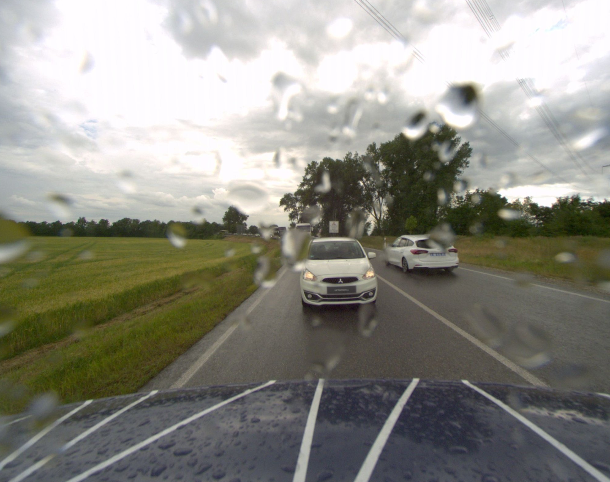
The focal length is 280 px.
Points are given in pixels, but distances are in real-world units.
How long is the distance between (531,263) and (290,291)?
1096cm

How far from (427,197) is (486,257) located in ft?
192

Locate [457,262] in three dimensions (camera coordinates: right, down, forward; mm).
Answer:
(4632, 652, 8114)

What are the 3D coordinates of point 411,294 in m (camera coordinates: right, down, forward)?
(2.92, 1.44, 7.37)

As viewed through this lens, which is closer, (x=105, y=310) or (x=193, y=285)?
(x=105, y=310)

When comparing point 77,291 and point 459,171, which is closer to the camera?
point 77,291

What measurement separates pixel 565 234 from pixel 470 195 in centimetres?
2674

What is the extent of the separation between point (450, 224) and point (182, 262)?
5497cm

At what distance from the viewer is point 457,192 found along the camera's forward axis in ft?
232

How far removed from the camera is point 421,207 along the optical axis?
67.4 m

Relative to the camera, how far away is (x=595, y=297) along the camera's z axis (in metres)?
6.13

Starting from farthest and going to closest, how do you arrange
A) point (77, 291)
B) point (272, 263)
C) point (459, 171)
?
1. point (459, 171)
2. point (272, 263)
3. point (77, 291)

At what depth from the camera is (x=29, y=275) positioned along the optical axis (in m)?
17.3

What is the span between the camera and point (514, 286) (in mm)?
7563

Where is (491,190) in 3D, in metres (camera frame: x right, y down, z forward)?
(36.43, -9.88, 51.78)

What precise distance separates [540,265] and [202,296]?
13.5 metres

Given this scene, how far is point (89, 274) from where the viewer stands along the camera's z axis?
56.0ft

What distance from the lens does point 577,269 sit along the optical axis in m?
9.50

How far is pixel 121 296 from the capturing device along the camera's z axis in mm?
9347

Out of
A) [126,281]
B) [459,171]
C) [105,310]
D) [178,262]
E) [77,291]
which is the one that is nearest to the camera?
[105,310]

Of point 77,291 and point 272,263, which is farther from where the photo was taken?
point 272,263

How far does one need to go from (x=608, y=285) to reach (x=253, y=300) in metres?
10.2

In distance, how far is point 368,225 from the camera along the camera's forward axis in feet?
203
